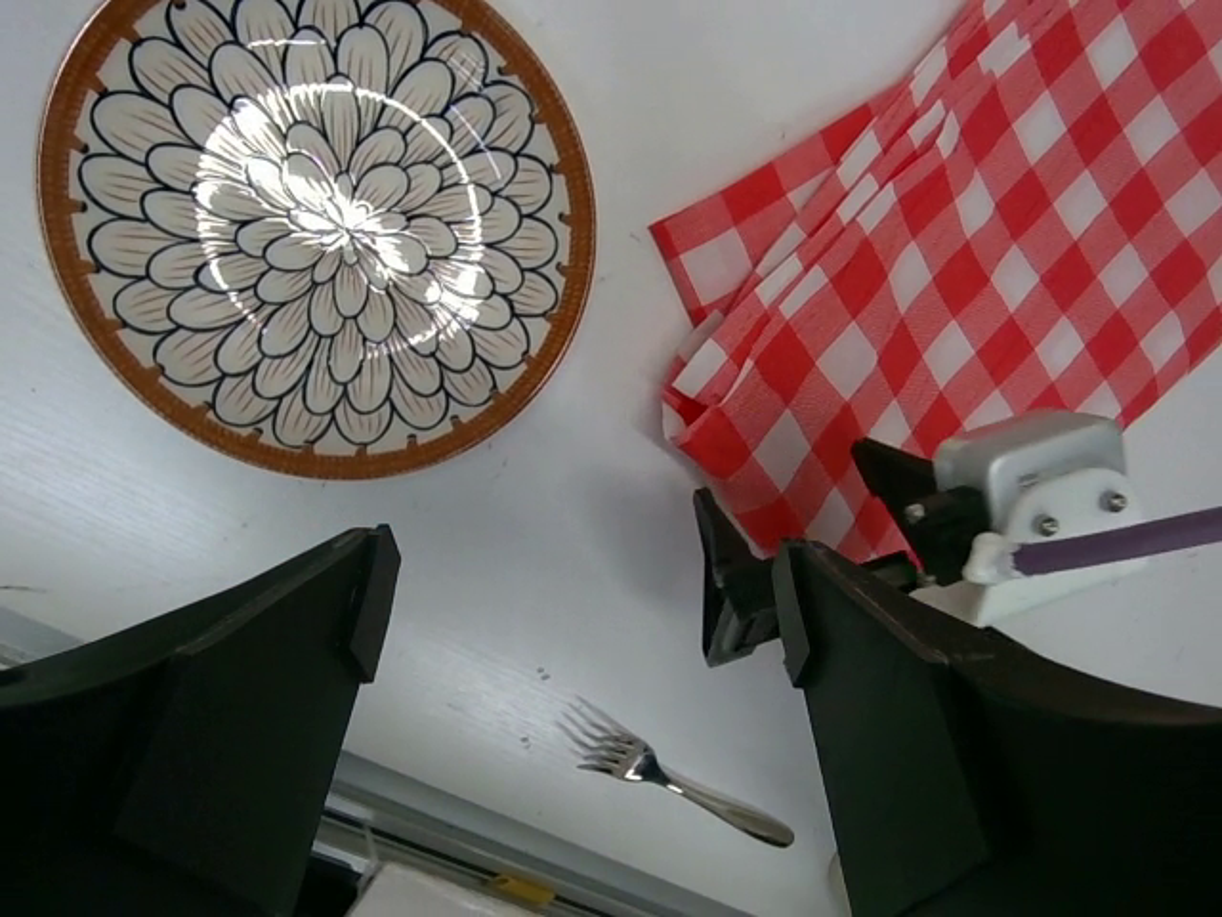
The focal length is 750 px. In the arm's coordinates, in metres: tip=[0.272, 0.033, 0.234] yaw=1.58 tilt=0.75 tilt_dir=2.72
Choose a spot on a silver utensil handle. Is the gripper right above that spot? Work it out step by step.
Silver utensil handle: pixel (736, 812)
Spot straight below the gripper: (437, 410)
Gap right in the picture ≈ 0.179 m
Gap up in the picture ≈ -0.273 m
Picture right, in the arm's axes = (cos(yaw), sin(yaw)) = (cos(1.58), sin(1.58)) = (-0.009, 1.000)
Picture up, in the arm's axes = (-sin(yaw), cos(yaw)) = (-1.000, -0.009)
Move = gap right × picture right + gap up × picture up = 0.179 × (-0.009, 1.000) + (-0.273) × (-1.000, -0.009) = (0.271, 0.181) m
Goal = tip + move = (0.272, 0.033) + (0.271, 0.181) = (0.543, 0.214) m
Length of the move = √(0.271² + 0.181²) = 0.326 m
Lined up (within 0.02 m)? 0.326 ≥ 0.02, so no
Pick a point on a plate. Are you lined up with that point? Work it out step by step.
Plate: pixel (319, 205)
Spot straight below the gripper: (437, 410)
Gap right in the picture ≈ -0.043 m
Gap up in the picture ≈ 0.086 m
Picture right, in the arm's axes = (cos(yaw), sin(yaw)) = (cos(1.58), sin(1.58)) = (-0.009, 1.000)
Picture up, in the arm's axes = (-sin(yaw), cos(yaw)) = (-1.000, -0.009)
Move = gap right × picture right + gap up × picture up = -0.043 × (-0.009, 1.000) + 0.086 × (-1.000, -0.009) = (-0.086, -0.044) m
Goal = tip + move = (0.272, 0.033) + (-0.086, -0.044) = (0.186, -0.011) m
Length of the move = √((-0.086)² + (-0.044)²) = 0.097 m
Lined up (within 0.02 m)? 0.097 ≥ 0.02, so no
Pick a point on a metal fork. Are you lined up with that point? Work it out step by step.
Metal fork: pixel (613, 749)
Spot straight below the gripper: (437, 410)
Gap right in the picture ≈ 0.096 m
Gap up in the picture ≈ -0.208 m
Picture right, in the arm's axes = (cos(yaw), sin(yaw)) = (cos(1.58), sin(1.58)) = (-0.009, 1.000)
Picture up, in the arm's axes = (-sin(yaw), cos(yaw)) = (-1.000, -0.009)
Move = gap right × picture right + gap up × picture up = 0.096 × (-0.009, 1.000) + (-0.208) × (-1.000, -0.009) = (0.207, 0.098) m
Goal = tip + move = (0.272, 0.033) + (0.207, 0.098) = (0.479, 0.131) m
Length of the move = √(0.207² + 0.098²) = 0.229 m
Lined up (within 0.02 m)? 0.229 ≥ 0.02, so no
